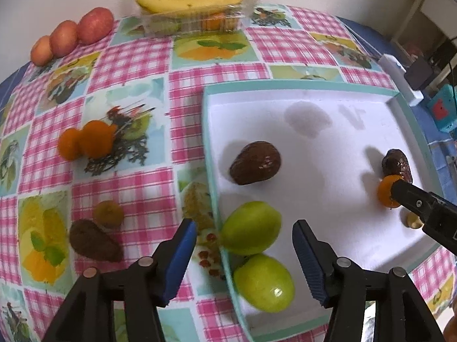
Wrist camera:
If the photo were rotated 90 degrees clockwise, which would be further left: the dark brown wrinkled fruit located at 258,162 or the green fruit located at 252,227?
The green fruit

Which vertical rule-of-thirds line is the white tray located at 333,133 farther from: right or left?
Left

